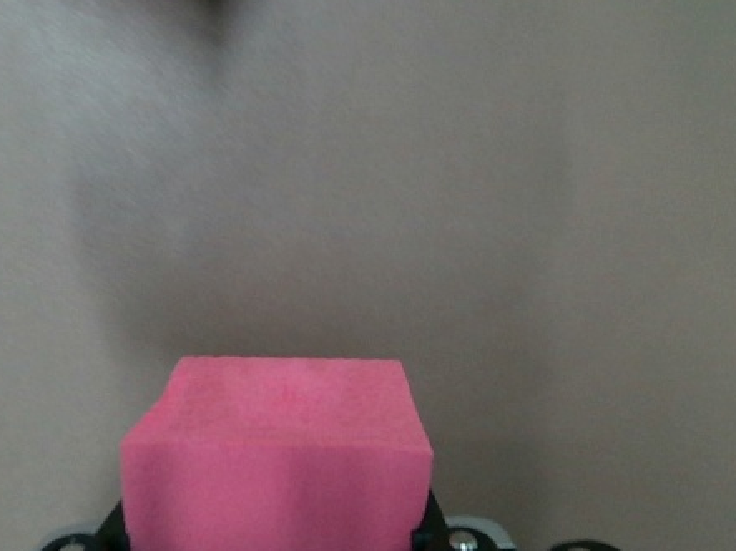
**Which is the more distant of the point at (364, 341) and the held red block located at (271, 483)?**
the point at (364, 341)

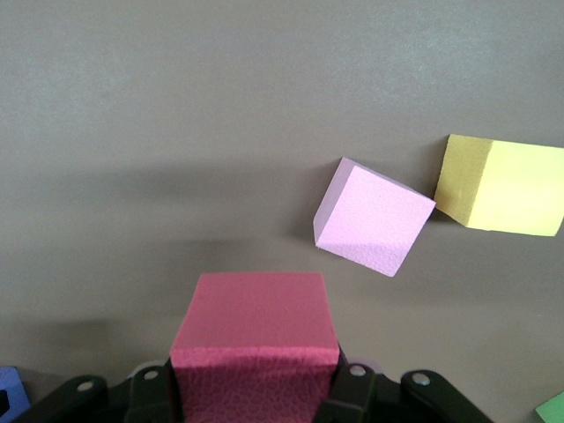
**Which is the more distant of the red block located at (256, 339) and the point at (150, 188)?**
the point at (150, 188)

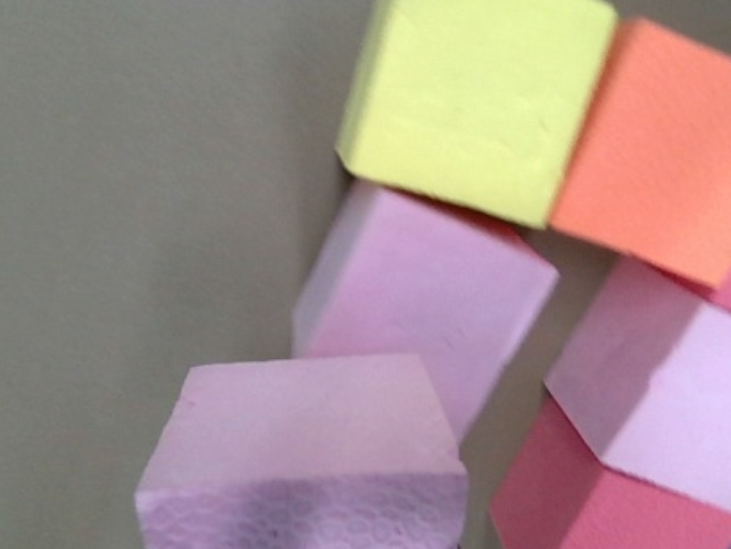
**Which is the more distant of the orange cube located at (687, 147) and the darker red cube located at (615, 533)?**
the darker red cube

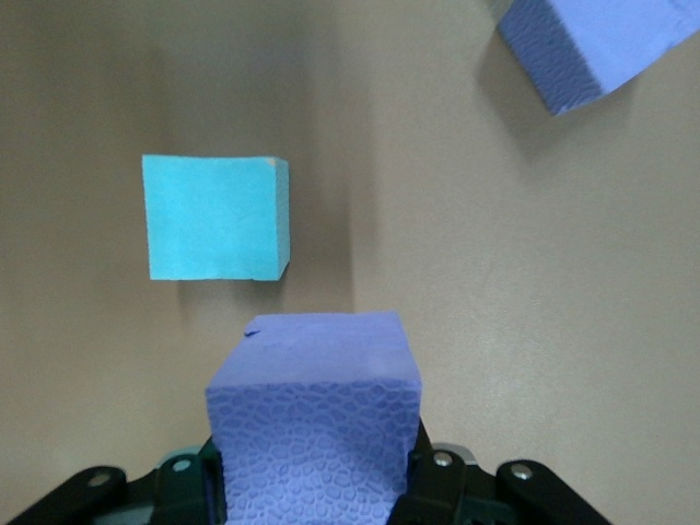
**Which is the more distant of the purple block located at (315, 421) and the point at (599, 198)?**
the point at (599, 198)

